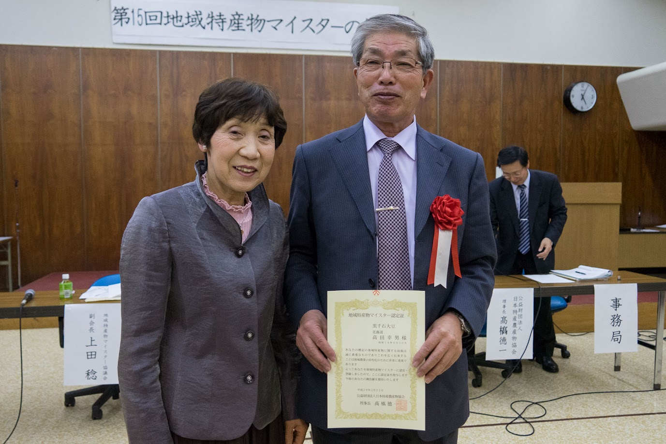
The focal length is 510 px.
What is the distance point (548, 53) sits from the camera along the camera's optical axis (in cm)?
696

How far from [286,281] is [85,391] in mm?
2584

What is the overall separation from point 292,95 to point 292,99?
5 centimetres

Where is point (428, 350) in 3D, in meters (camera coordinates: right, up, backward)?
(0.21, -0.28, -1.13)

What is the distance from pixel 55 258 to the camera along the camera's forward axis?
19.8ft

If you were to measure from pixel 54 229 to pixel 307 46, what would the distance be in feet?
12.2

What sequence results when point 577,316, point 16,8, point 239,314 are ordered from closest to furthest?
point 239,314
point 577,316
point 16,8

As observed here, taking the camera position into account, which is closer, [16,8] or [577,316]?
[577,316]

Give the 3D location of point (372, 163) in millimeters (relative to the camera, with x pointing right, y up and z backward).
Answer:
(101, 150, -1313)

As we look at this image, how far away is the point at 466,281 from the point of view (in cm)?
126

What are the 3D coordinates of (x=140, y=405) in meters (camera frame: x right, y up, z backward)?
(-0.41, -0.39, -1.10)

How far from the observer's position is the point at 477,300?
1238 mm

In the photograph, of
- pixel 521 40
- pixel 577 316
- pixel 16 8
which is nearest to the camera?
pixel 577 316

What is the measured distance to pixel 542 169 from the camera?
7000 mm

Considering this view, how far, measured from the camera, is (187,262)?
1.11m

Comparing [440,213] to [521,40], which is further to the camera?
[521,40]

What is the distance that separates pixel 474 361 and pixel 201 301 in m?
2.89

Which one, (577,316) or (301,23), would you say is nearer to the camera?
(577,316)

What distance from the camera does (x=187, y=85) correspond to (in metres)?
6.12

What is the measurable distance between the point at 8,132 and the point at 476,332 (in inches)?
247

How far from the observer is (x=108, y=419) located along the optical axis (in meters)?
3.04

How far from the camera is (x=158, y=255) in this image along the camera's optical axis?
1.09 meters

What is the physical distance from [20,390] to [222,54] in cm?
423
